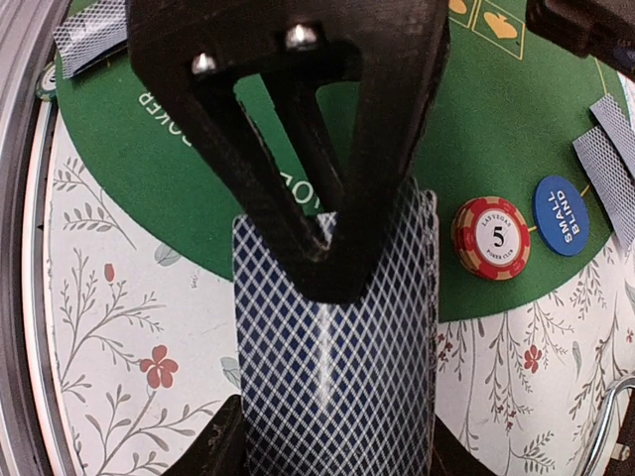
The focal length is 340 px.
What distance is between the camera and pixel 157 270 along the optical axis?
0.450 feet

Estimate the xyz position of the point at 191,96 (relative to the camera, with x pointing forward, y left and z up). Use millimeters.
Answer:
(61, 26, 28)

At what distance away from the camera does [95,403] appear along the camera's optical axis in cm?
12.0

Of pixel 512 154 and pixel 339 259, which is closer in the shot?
pixel 339 259

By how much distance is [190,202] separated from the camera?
14.3 cm

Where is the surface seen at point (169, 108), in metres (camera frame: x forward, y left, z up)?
(0.064, 0.032, 0.027)

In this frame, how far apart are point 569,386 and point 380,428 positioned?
0.16 meters

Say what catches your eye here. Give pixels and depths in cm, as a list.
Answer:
- green round felt [198,188]: 14.5 cm
- blue small blind button [562,213]: 16.0 cm

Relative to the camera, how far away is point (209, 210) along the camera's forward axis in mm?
143

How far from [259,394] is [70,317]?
11.6cm

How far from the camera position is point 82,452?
11.2 cm

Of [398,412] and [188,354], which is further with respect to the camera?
[188,354]

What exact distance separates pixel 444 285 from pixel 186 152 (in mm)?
135

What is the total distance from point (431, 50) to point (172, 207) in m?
0.13

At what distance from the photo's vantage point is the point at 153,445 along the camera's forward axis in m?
0.12

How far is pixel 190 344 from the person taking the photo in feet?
0.43

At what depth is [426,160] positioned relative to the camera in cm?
16.1

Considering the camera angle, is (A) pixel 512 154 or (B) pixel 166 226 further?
(A) pixel 512 154
